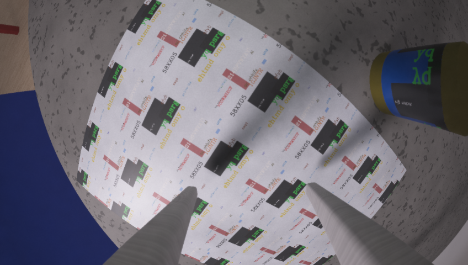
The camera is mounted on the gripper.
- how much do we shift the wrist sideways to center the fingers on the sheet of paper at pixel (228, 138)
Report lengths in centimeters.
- Left: 1.7 centimeters
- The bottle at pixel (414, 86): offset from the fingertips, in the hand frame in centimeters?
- Right: 9.7 centimeters, then up: 7.8 centimeters, then back: 3.1 centimeters
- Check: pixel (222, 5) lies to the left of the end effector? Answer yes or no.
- Yes
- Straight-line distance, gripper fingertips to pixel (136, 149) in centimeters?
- About 9.5 centimeters
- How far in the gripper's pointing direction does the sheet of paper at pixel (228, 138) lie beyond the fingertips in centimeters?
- About 1.6 centimeters
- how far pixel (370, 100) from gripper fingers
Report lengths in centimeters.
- About 11.9 centimeters
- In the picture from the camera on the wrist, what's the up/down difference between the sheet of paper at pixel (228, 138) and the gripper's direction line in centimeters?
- Up: 3.3 centimeters
